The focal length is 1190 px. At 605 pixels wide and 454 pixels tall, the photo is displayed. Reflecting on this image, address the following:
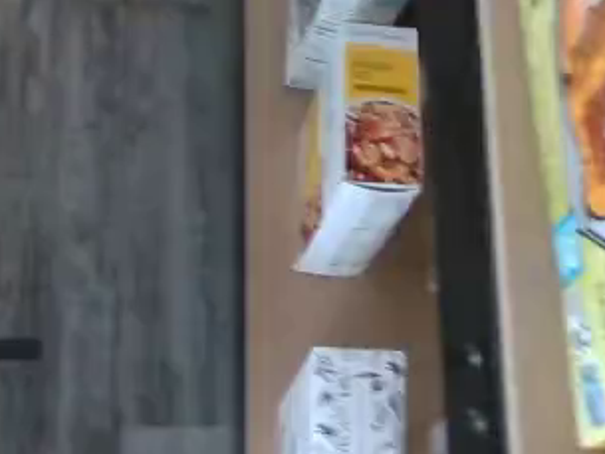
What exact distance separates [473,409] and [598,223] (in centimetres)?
7.7

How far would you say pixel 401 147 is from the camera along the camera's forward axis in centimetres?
85.8

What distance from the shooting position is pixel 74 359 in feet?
3.424

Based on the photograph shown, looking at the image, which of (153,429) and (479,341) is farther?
(153,429)

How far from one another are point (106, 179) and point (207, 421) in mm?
244

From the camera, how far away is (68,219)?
3.576 ft

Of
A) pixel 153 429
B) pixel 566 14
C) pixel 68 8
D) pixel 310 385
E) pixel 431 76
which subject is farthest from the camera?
pixel 68 8

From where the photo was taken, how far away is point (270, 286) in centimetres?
101.8

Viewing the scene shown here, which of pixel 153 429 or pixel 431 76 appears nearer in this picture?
pixel 431 76

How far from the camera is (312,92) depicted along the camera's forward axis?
108.4cm

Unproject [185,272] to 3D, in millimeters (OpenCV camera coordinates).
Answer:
(-106, 41, 1087)

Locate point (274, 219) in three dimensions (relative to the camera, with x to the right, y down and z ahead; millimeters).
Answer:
(-24, -7, 1041)

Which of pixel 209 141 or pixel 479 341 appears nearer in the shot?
pixel 479 341

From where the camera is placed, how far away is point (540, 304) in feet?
1.130

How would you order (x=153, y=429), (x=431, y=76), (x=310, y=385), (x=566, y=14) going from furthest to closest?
(x=153, y=429)
(x=310, y=385)
(x=431, y=76)
(x=566, y=14)

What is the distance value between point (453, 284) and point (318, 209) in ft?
1.783

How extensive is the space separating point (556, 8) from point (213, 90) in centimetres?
82.8

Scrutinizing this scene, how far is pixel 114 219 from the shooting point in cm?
109.6

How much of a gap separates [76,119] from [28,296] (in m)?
0.177

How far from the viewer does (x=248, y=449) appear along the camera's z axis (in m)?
0.973

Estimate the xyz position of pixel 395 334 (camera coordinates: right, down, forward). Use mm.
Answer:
(80, 91, 1015)

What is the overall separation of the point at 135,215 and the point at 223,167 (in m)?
0.095

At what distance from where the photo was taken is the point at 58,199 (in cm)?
109.6
